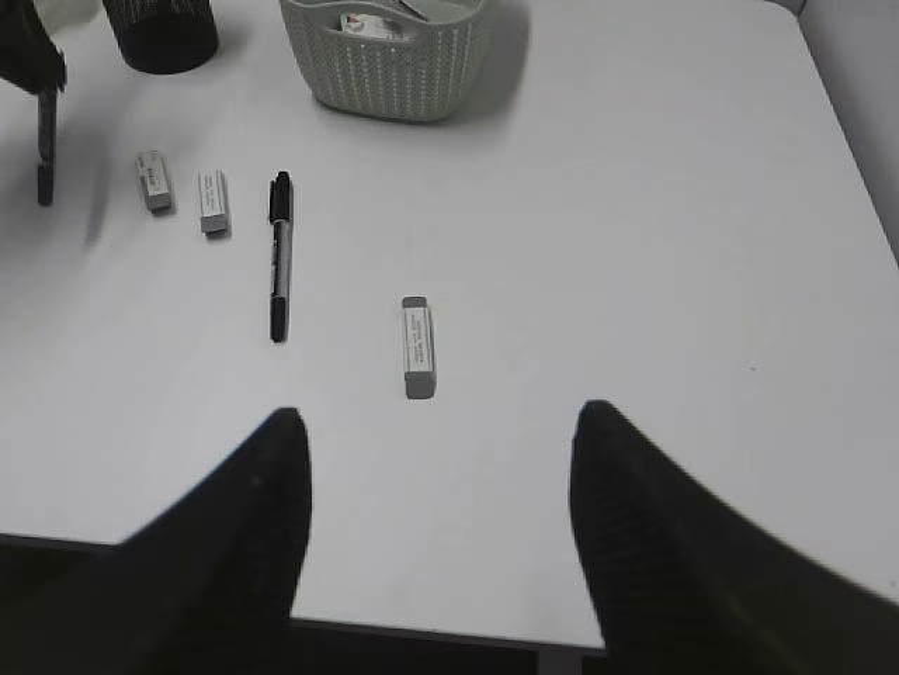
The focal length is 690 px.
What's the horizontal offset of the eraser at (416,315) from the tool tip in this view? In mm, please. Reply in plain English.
The sideways correction needed to align the end effector with the eraser at (416,315) is 13 millimeters left.
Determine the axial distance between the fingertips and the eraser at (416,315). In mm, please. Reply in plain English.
Along the gripper's pointing direction, the eraser at (416,315) lies ahead of the fingertips by 267 millimeters.
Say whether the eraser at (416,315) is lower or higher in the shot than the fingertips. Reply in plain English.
In the shot, the eraser at (416,315) appears higher than the fingertips.
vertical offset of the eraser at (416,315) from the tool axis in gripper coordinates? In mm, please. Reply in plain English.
The gripper's vertical error to the eraser at (416,315), expressed in its own frame, is 96 millimeters down.
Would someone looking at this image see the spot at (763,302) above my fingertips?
Yes.
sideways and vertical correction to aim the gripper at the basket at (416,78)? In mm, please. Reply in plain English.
In its own frame, the gripper should go toward the basket by 13 millimeters left and 22 millimeters up.
